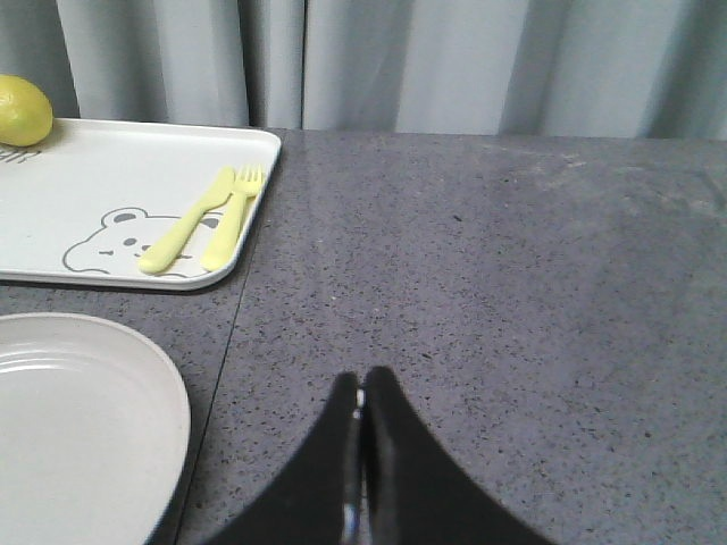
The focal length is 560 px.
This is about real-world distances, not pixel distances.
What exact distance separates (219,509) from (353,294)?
0.175 metres

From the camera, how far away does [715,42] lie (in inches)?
25.02

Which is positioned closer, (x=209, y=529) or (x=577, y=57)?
(x=209, y=529)

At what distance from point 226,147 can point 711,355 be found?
0.466 metres

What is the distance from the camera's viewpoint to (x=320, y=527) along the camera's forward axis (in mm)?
64

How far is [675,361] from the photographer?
357 mm

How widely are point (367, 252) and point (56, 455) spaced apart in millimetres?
249

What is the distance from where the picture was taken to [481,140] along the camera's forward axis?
64.7 cm

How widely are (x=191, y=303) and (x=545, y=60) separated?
0.491 metres

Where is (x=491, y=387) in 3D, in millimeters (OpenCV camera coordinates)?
(78, 76, 332)

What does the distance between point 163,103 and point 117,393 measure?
44.0 centimetres

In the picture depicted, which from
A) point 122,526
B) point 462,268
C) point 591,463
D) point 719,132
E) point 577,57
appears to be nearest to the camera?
point 122,526

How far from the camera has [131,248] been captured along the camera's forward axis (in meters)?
0.427

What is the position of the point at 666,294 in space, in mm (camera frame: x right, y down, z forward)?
(226, 26, 416)

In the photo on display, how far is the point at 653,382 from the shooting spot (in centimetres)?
34.2

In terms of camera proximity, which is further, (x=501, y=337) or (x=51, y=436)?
(x=501, y=337)

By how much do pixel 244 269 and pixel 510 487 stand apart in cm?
23.8

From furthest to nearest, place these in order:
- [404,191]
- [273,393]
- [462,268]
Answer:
[404,191] > [462,268] > [273,393]

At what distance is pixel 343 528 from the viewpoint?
0.064 meters

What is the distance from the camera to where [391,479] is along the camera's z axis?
7.4 cm

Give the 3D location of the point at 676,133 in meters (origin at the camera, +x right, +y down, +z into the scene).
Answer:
(0.386, -0.154, 0.689)

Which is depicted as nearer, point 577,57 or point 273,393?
point 273,393

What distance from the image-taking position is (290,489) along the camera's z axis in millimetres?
73
